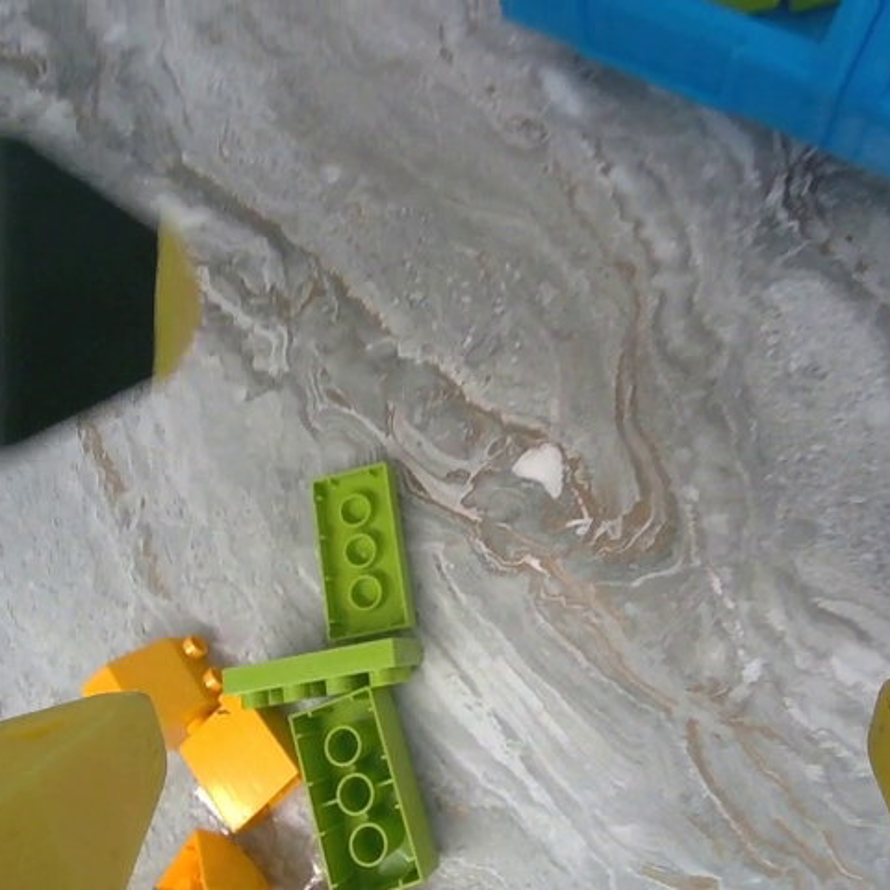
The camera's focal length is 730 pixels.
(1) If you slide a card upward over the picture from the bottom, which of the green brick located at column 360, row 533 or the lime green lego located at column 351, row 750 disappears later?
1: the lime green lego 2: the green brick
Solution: 2
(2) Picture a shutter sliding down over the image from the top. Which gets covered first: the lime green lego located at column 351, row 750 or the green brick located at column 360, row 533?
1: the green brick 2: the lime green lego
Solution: 1
